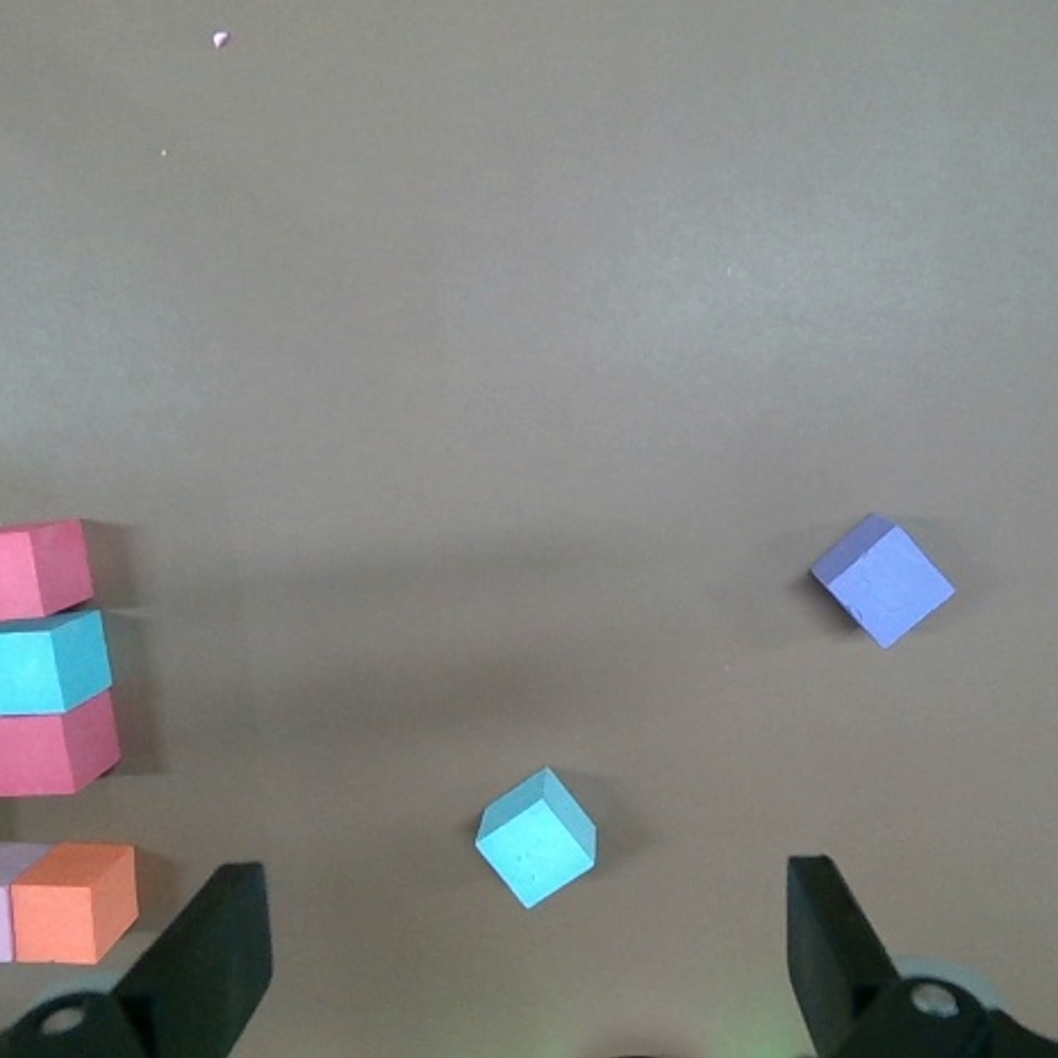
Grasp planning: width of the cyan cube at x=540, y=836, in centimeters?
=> Probably around 7.4 cm.
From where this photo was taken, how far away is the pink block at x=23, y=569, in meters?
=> Maybe 0.592 m.
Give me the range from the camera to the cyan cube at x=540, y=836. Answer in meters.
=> Looks like 0.613 m.
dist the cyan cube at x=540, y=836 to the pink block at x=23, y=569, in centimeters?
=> 39.7 cm
